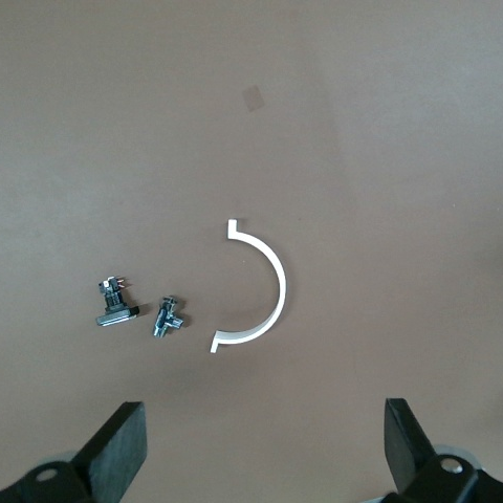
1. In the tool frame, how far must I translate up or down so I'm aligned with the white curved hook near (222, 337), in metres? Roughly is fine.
0.10 down
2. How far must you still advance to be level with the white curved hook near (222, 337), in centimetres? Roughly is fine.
43
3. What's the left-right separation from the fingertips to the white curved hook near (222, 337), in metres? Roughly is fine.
0.09 to the left
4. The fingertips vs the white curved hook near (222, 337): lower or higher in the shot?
lower
